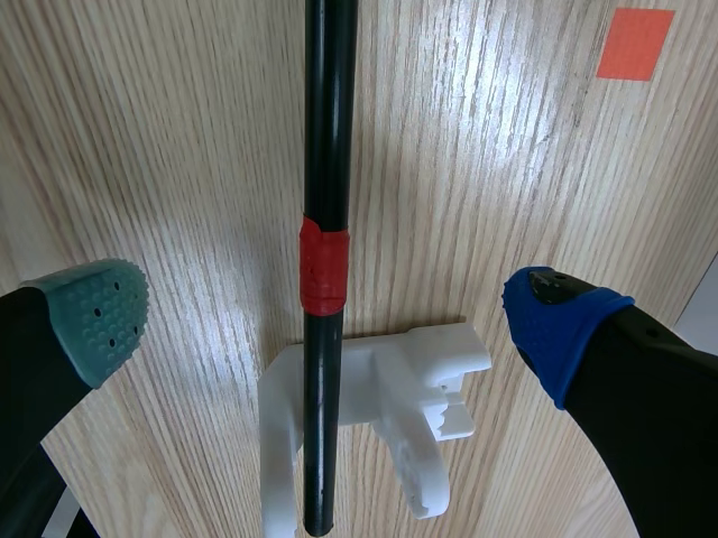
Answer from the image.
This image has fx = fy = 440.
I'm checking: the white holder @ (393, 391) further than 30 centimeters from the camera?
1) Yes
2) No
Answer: 2) No
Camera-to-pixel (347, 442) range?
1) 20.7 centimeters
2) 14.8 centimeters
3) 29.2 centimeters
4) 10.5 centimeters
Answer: 1) 20.7 centimeters
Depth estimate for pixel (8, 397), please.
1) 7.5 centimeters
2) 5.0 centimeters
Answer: 1) 7.5 centimeters
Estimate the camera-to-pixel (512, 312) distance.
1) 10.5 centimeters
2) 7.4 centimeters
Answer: 1) 10.5 centimeters
